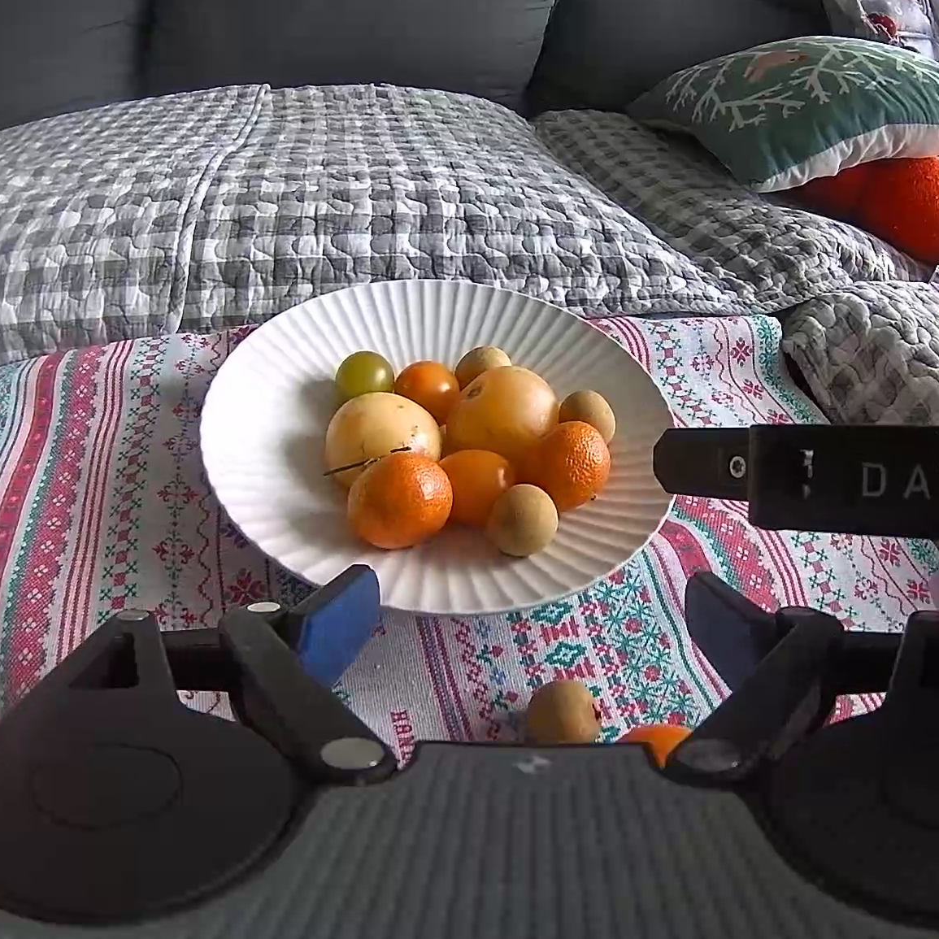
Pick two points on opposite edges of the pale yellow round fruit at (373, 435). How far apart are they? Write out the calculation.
Actual size ~ 4.7 cm
Edges: (324, 452), (431, 416)
Size in the image = sqrt((431 - 324)**2 + (452 - 416)**2) = 113 px
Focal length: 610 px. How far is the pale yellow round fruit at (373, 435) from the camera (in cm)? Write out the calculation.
Depth = focal length * actual size / size in the image = 610 * 4.7 / 113 = 25.4 cm
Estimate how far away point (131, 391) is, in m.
0.268
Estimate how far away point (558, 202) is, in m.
0.422
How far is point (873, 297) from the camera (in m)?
0.395
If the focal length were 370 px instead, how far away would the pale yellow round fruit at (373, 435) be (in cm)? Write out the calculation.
Depth = focal length * actual size / size in the image = 370 * 4.7 / 113 = 15.4 cm
